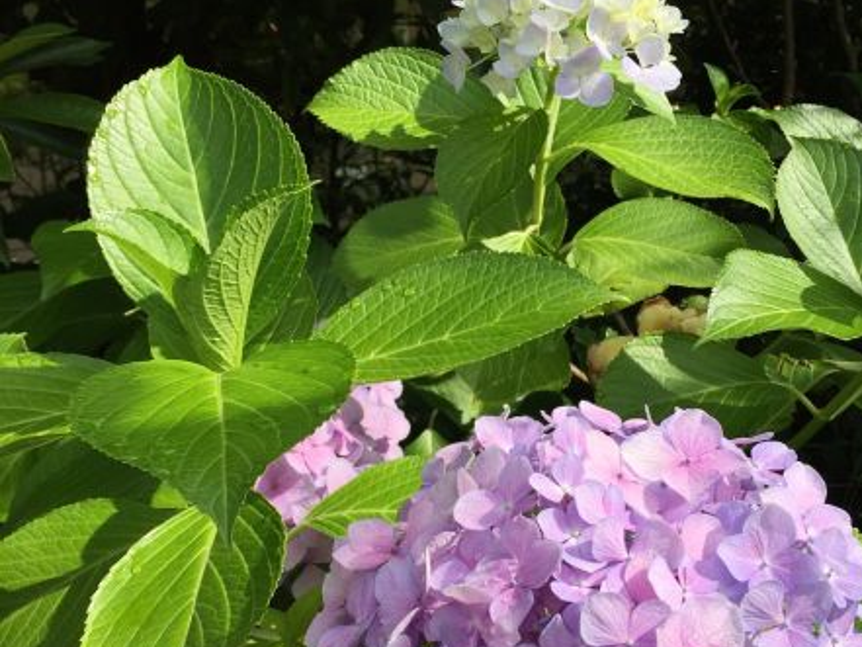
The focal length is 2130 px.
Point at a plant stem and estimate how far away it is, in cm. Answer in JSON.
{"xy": [544, 165], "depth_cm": 87.8}
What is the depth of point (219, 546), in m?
0.69
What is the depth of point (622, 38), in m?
0.83
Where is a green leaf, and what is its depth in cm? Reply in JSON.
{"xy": [182, 630], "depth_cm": 66.0}
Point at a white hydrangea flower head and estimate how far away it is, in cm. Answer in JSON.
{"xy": [563, 22], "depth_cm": 80.7}
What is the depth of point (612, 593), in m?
0.61
